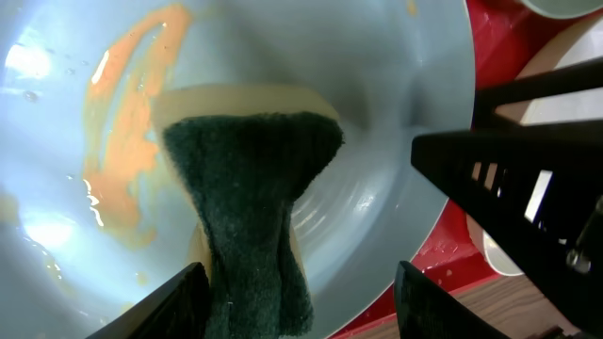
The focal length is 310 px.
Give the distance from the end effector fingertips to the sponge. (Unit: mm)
46 mm
